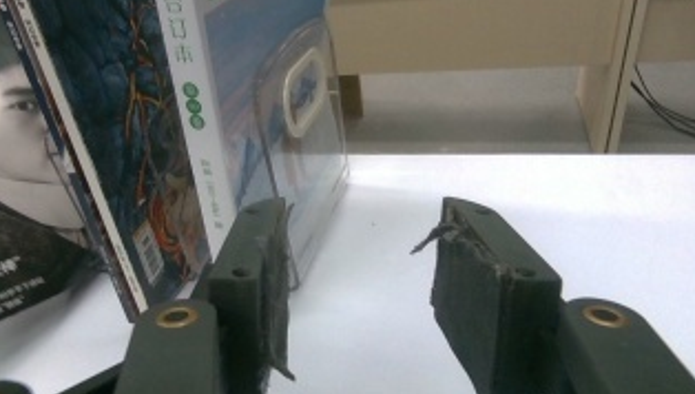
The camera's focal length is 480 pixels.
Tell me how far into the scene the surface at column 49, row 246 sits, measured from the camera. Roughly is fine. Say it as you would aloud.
Thirty-two centimetres.
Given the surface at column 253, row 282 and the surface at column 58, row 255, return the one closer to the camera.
The surface at column 253, row 282.
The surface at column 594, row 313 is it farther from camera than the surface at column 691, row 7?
No.
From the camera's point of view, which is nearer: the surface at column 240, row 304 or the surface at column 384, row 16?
The surface at column 240, row 304.
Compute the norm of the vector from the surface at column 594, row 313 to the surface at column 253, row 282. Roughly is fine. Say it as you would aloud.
Five centimetres.
